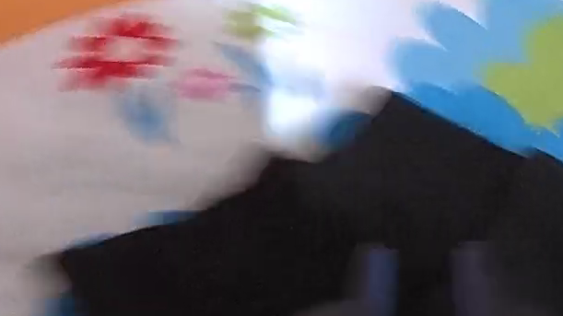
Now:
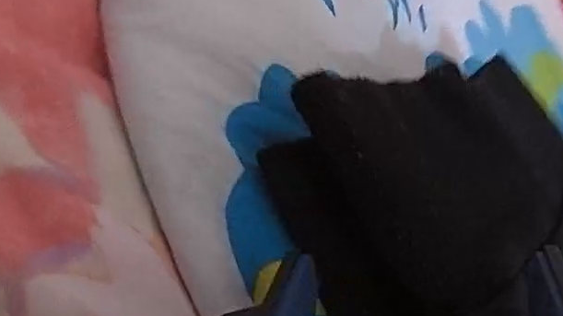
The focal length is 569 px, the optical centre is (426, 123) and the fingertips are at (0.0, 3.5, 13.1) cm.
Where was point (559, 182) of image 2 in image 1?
[470, 209]
